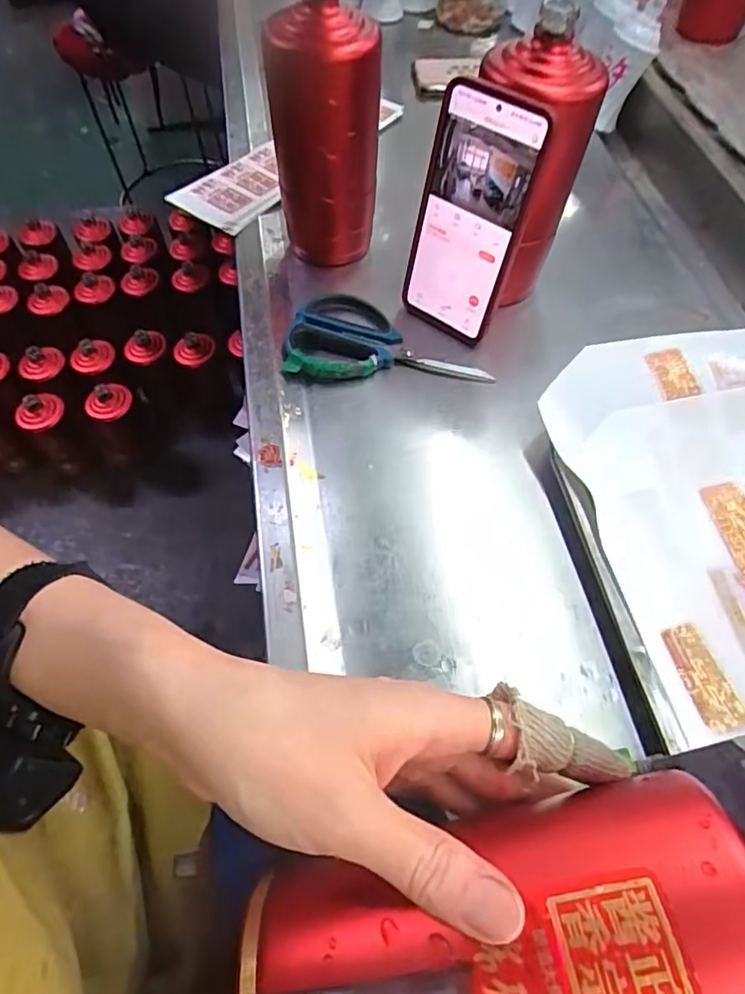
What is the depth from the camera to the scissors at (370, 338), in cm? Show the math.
Edge pixels: (283, 374), (490, 375)
Physical span across the view ≈ 16.7 cm
Apparent span = √((490 − 283)² + (375 − 374)²) = 207 px
Focal length ≈ 580 px
Depth = focal length × physical span / apparent span = 580 × 16.7 / 207 = 46.8 cm
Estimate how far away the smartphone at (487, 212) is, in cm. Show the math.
Edge pixels: (504, 90), (434, 326)
Physical span across the view ≈ 18.2 cm
Apparent span = √((504 − 434)² + (326 − 90)²) = 246 px
Depth = focal length × physical span / apparent span = 580 × 18.2 / 246 = 42.9 cm
